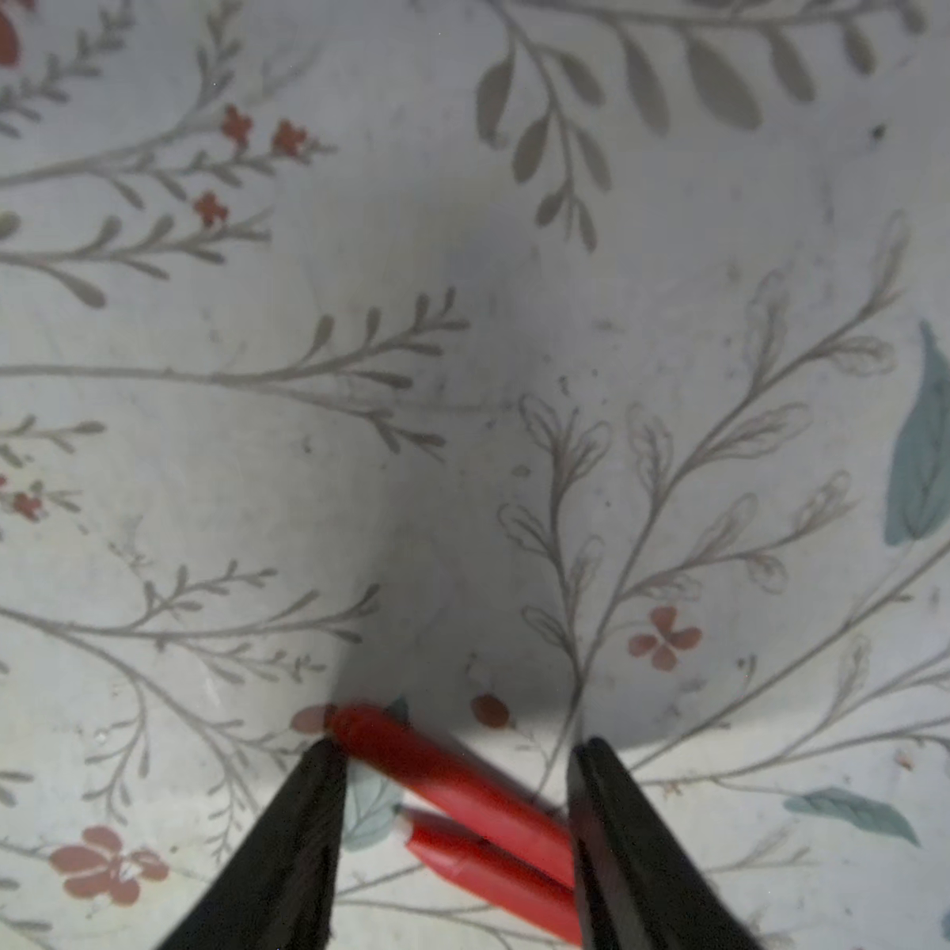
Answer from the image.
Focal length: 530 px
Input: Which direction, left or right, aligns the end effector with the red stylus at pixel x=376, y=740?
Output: Left.
